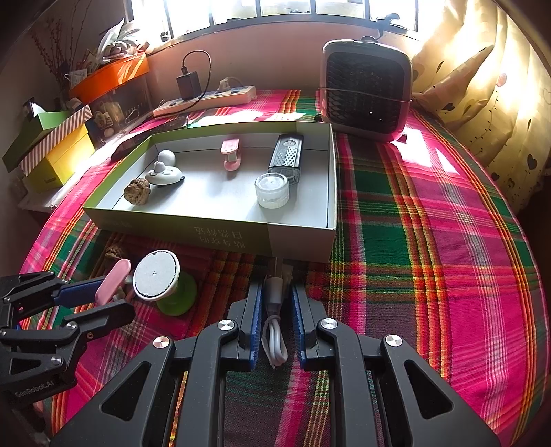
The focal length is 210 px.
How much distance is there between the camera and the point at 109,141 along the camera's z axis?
15.99 inches

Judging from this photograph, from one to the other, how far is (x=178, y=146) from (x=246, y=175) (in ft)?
0.42

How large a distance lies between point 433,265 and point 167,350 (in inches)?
6.85

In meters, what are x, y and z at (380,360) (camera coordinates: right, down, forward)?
(0.040, 0.049, 0.061)

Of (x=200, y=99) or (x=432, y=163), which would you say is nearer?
(x=432, y=163)

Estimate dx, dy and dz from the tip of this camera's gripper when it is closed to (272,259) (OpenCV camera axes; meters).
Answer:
(-0.002, -0.017, 0.013)

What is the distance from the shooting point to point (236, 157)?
0.21 m

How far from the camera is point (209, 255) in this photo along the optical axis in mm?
150

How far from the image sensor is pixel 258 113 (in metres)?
0.33

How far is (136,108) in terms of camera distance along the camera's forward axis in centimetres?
47.7

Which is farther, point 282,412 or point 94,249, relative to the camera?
point 94,249

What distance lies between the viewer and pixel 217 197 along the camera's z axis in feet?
0.62

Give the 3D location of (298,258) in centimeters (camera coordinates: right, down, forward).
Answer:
(1.6, 1.8, 13.8)

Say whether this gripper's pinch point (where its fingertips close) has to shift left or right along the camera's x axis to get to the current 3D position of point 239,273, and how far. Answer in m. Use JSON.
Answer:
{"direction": "left", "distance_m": 0.024}

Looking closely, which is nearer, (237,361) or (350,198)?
(237,361)

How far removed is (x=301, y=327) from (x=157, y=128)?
41.9 cm

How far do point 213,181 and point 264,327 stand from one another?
5.87 inches

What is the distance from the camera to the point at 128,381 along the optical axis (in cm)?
4.4

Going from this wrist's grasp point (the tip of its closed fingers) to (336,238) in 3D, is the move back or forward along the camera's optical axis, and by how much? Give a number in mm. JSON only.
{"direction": "forward", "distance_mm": 22}

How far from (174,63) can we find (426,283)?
2.509ft

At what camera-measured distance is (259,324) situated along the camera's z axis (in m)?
0.09

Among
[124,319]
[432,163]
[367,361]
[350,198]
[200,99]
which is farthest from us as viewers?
[200,99]

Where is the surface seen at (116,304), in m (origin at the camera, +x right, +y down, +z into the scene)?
(-0.099, 0.047, 0.101)

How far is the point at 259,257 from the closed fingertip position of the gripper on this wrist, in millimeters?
27

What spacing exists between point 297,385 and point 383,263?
0.10 meters

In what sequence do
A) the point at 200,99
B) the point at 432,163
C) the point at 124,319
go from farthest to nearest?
the point at 200,99, the point at 432,163, the point at 124,319

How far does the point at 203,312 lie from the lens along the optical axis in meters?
0.12
